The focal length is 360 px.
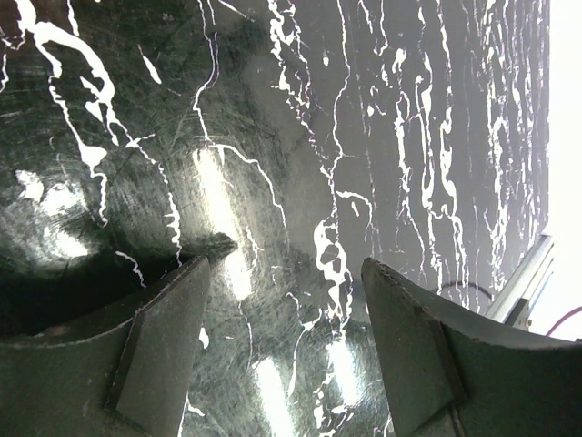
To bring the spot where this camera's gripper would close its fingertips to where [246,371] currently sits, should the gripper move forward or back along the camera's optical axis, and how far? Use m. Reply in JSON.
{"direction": "forward", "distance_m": 0.025}

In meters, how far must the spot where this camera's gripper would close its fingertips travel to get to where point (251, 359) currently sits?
0.059

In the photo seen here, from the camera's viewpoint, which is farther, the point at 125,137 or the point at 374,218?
the point at 374,218

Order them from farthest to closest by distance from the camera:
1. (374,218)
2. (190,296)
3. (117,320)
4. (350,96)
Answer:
(374,218) → (350,96) → (190,296) → (117,320)

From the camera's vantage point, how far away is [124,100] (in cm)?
12.7

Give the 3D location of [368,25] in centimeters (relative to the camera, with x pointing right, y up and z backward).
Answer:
(4.8, 12.4, -22.3)

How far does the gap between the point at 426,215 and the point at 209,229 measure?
204 millimetres

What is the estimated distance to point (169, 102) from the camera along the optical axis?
0.454 feet

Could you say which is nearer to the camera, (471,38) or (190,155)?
(190,155)

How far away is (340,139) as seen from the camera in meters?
0.211

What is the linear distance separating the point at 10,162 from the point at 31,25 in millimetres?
42

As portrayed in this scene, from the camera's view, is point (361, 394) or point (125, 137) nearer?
point (125, 137)

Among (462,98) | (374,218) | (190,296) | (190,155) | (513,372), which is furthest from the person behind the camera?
(462,98)

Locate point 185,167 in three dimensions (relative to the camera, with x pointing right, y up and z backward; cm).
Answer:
(-4.4, 2.2, -14.5)

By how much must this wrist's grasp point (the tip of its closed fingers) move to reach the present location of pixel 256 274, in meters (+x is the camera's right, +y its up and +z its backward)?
(-0.015, -0.007, -0.025)

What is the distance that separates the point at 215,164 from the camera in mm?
154

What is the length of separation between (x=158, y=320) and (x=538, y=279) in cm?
68.0

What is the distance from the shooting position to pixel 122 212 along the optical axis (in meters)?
0.129

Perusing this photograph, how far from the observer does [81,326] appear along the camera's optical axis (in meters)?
0.078

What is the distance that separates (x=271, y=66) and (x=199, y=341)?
0.133 metres

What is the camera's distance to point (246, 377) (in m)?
0.175

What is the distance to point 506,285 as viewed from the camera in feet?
1.549

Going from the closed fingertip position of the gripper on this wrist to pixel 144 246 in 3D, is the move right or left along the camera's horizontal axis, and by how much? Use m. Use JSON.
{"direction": "left", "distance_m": 0.055}

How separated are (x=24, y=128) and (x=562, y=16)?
70.6 centimetres

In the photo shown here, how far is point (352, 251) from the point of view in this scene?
8.93 inches

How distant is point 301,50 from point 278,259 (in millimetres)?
109

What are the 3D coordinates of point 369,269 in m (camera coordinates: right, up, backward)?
(0.031, -0.019, -0.141)
